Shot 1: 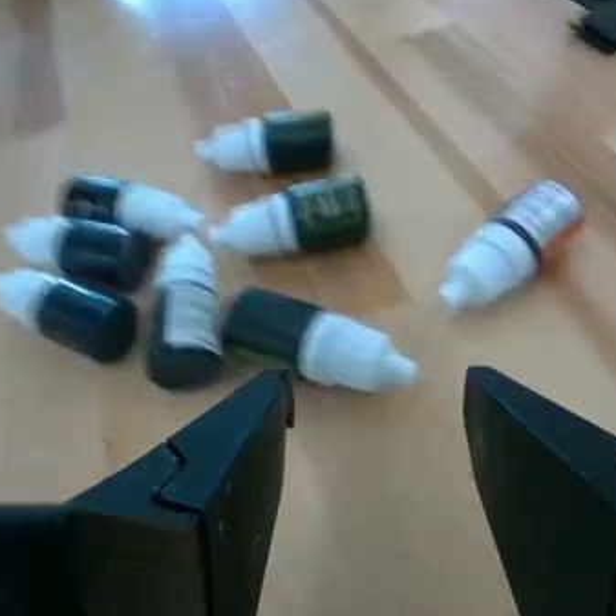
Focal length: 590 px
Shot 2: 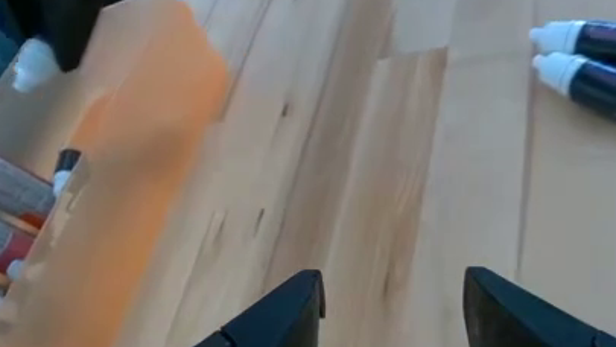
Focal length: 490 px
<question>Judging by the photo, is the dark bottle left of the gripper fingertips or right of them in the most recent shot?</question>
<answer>right</answer>
